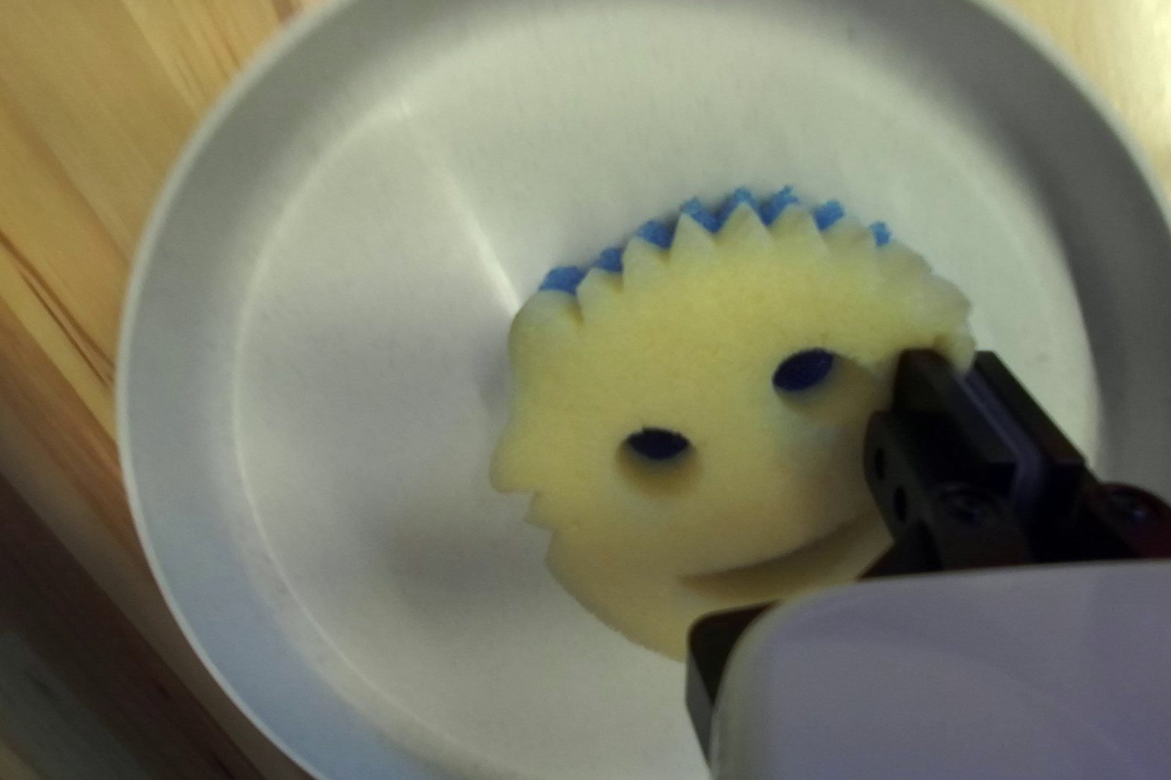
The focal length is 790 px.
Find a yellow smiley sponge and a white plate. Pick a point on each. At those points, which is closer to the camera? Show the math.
Yellow smiley sponge: at (706, 351), depth ≈ 15.1 cm
White plate: at (449, 140), depth ≈ 17.6 cm
Compare the depths: 15.1 < 17.6
Closer to the camera: yellow smiley sponge
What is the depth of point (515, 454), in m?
0.163
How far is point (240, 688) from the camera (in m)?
0.212
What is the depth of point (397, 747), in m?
0.239
